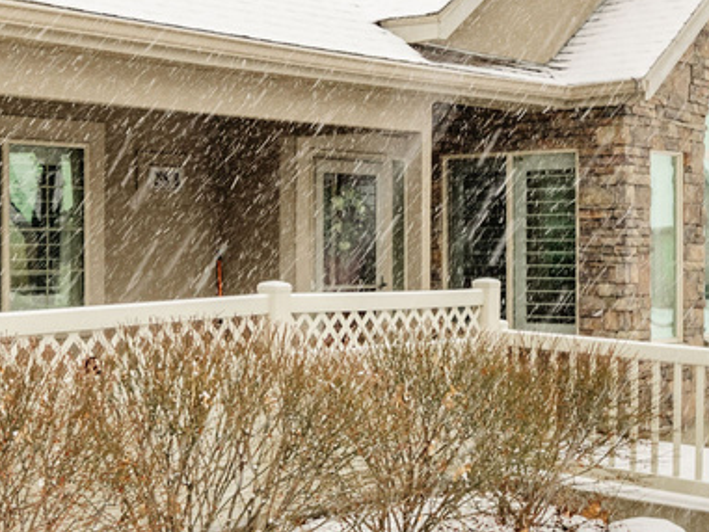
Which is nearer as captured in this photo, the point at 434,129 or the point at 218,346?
the point at 218,346

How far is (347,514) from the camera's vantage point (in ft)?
24.5

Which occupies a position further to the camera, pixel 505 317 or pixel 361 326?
pixel 505 317

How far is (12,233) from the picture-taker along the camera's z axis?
1074cm

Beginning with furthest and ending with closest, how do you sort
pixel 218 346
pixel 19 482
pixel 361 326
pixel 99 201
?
1. pixel 99 201
2. pixel 361 326
3. pixel 218 346
4. pixel 19 482

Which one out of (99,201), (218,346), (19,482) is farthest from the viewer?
(99,201)

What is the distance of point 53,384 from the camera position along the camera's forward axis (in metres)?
5.84

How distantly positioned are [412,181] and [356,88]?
47.2 inches

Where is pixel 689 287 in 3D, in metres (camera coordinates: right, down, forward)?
(3.22, 0.21, 13.16)

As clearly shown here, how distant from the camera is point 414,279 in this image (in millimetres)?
11897

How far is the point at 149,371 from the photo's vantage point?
6.32 m

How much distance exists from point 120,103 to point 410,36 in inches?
146

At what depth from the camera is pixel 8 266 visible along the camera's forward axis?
32.7 ft

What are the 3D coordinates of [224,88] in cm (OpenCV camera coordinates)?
(-99, -135, 963)

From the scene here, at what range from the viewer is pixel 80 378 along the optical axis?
5971 millimetres

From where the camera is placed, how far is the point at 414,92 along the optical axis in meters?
11.2

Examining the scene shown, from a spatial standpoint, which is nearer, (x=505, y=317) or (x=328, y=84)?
(x=328, y=84)

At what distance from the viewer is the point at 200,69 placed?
9.42 metres

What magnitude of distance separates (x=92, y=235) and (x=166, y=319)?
13.8ft

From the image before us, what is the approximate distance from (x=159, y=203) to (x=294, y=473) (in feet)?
20.0

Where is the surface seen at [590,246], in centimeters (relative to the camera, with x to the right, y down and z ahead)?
(217, -18, 1245)

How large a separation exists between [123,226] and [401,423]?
5311 millimetres

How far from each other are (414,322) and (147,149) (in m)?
3.99
